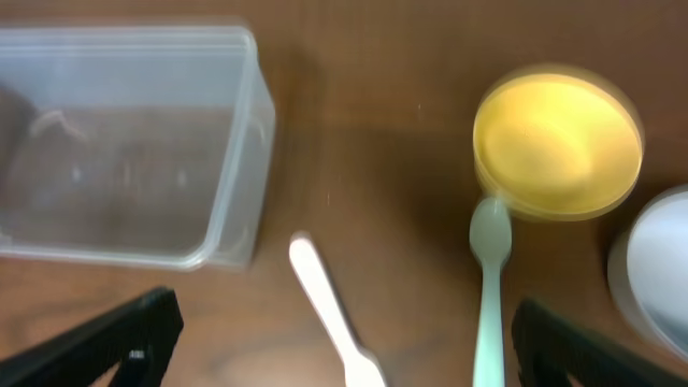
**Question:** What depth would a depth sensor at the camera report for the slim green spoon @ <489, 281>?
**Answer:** 274 mm

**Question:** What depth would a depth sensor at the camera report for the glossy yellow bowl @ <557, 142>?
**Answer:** 310 mm

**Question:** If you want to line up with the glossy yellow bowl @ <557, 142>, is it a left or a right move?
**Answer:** Right

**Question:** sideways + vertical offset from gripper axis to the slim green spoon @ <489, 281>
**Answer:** 116 mm to the right, 107 mm down

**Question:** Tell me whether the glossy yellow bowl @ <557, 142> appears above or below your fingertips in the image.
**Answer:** Above

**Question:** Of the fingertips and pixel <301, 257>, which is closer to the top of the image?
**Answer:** Pixel <301, 257>

